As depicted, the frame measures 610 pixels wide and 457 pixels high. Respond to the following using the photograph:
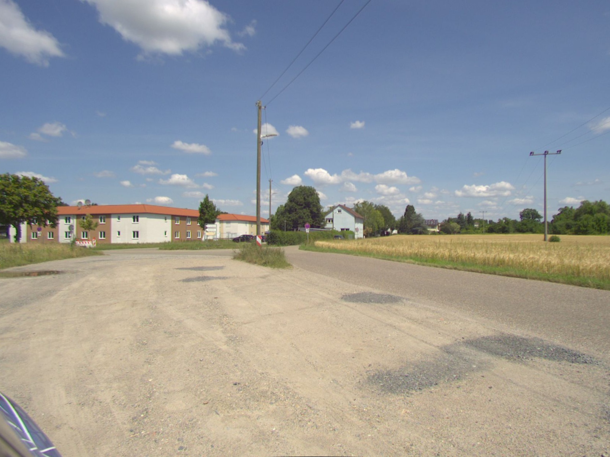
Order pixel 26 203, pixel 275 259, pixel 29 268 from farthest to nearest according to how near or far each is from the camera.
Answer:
1. pixel 26 203
2. pixel 29 268
3. pixel 275 259

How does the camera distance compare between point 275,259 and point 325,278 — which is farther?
point 275,259

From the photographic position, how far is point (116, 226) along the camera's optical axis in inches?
2804

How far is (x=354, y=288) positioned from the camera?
991 centimetres

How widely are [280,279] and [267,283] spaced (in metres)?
1.00

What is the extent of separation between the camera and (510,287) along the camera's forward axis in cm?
899

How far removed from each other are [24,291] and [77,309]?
463 centimetres

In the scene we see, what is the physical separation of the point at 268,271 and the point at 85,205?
7406cm

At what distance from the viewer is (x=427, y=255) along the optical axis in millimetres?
18185

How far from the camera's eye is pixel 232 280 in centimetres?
1253

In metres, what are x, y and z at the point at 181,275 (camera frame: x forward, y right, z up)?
(14.10, -4.51, -1.70)

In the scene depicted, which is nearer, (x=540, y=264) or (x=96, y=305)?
(x=96, y=305)

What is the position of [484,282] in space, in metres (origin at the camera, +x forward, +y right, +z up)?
(10.00, 4.81, -1.41)

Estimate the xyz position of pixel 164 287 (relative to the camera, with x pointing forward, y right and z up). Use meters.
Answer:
(11.07, -4.02, -1.65)

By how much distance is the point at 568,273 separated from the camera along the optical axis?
11.3 metres

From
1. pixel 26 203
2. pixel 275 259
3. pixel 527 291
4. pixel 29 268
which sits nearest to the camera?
pixel 527 291

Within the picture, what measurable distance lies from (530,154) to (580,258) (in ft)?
159

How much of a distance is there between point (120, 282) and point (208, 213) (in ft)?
117

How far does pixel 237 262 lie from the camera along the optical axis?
64.0 ft

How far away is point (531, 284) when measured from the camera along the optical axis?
950cm

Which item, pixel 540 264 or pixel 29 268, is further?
pixel 29 268

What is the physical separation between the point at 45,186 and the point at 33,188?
5.76ft

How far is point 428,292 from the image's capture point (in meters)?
8.88
